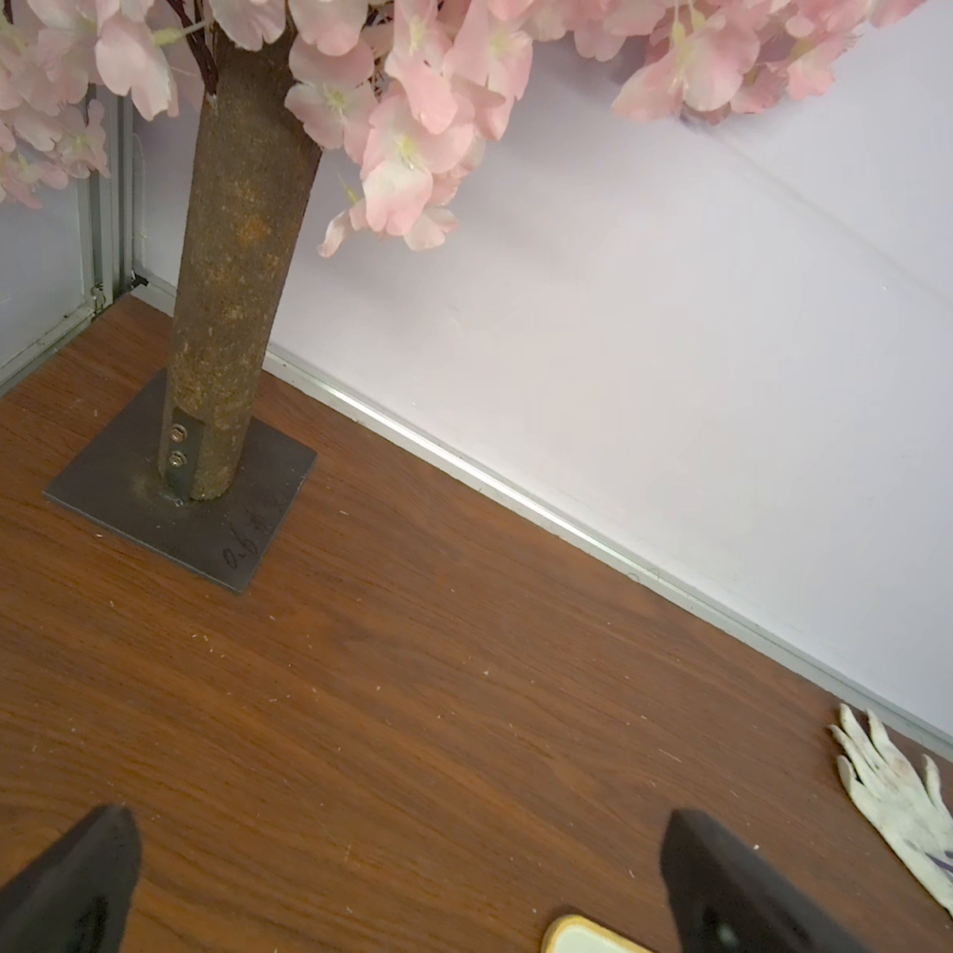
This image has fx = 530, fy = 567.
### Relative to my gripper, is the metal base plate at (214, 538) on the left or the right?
left

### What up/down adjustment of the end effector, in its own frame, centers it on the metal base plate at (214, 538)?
down 10.0 cm

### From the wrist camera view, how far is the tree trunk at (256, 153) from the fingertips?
22.8 cm

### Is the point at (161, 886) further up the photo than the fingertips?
no

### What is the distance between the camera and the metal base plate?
38.1 cm

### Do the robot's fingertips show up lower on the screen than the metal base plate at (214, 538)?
yes

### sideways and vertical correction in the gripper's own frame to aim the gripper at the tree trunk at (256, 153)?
left 5.7 cm; up 11.1 cm

